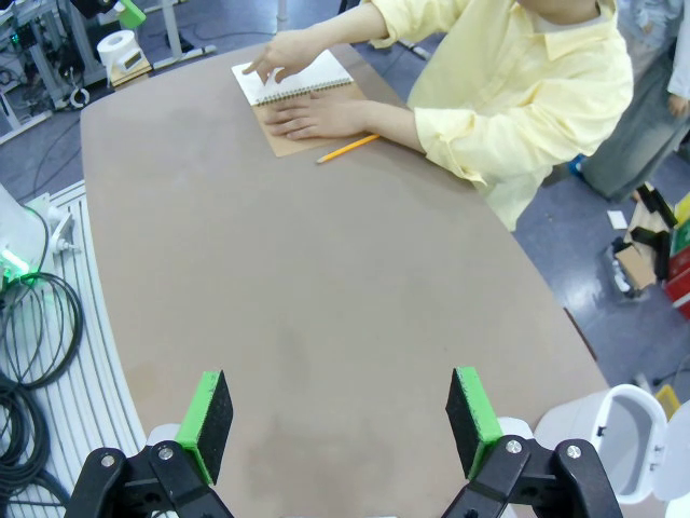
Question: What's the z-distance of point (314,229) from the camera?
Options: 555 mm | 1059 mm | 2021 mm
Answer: 555 mm

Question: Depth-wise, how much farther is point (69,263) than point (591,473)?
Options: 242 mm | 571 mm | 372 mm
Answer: 571 mm

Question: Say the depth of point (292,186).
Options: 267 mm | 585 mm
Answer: 585 mm

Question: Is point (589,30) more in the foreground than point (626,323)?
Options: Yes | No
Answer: Yes

